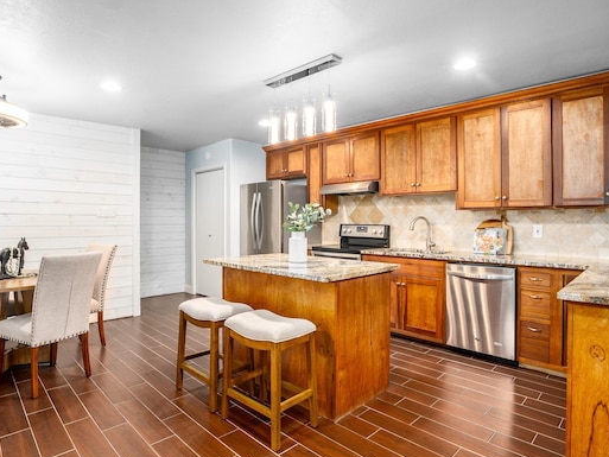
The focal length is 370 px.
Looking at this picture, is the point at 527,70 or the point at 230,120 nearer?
the point at 527,70

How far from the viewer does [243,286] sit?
292 cm

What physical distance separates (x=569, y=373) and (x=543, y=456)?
2.14 feet

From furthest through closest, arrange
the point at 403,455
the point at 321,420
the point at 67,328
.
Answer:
the point at 67,328, the point at 321,420, the point at 403,455

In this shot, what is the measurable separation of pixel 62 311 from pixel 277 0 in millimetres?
2592

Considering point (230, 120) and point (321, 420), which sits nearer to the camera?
point (321, 420)

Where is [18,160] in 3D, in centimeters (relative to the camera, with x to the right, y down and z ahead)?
(-314, -75, 411)

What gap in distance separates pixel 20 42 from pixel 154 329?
2.96m

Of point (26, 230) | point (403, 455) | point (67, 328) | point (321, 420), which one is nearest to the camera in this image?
point (403, 455)

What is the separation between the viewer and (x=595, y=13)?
80.2 inches

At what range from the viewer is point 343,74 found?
116 inches

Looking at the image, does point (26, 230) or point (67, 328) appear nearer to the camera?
point (67, 328)

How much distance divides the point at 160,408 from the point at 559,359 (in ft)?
9.70

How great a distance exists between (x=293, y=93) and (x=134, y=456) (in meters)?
2.97

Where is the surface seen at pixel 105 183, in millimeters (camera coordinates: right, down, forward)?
(-2494, -569, 4660)

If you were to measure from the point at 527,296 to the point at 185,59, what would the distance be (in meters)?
3.27

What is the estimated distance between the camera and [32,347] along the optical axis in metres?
2.62

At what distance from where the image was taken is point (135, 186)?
4869 mm

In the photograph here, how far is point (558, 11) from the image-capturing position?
203 cm

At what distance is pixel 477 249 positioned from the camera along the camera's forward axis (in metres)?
3.66

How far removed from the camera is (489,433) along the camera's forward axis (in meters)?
2.10

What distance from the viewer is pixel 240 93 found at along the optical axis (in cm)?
346

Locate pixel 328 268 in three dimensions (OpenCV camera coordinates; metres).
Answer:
(0.16, 0.26, 2.38)
